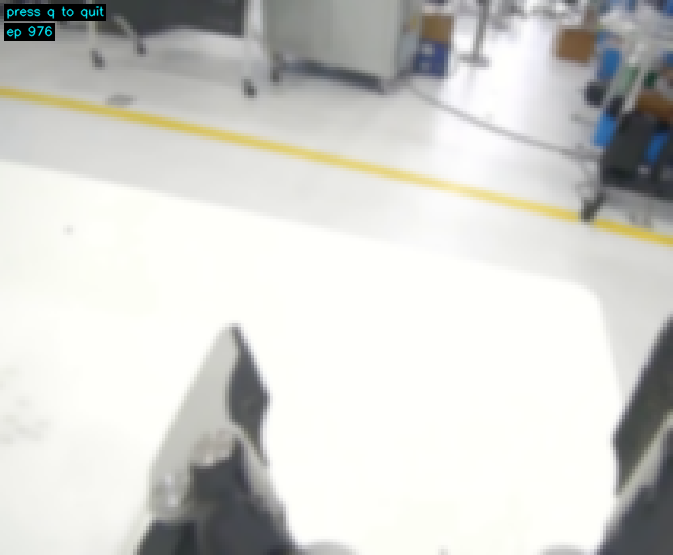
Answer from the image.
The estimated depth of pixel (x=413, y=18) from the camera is 3.44 m.
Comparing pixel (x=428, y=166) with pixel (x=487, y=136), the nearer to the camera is pixel (x=428, y=166).
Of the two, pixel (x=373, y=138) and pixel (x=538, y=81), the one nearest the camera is pixel (x=373, y=138).
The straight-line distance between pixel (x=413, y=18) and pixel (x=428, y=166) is 1.82 m.
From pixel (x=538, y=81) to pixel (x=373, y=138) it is 2.52 m.
